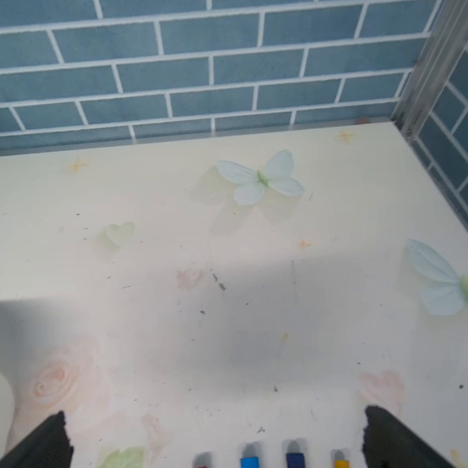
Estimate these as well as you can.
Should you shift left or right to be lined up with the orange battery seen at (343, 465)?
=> It's right for the orange battery seen at (343, 465).
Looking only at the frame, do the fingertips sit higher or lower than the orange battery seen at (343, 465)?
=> The fingertips are higher in the frame.
